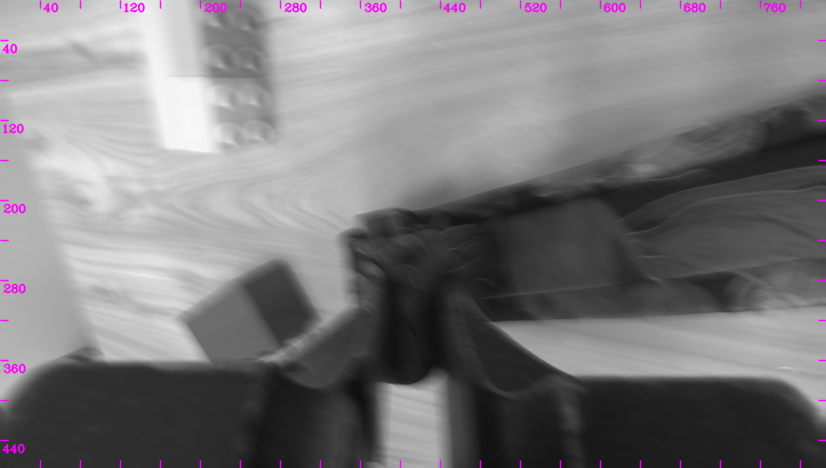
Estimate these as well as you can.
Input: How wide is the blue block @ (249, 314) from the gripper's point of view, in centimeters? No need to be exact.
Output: 4 cm
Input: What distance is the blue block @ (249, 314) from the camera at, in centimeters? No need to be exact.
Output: 21 cm
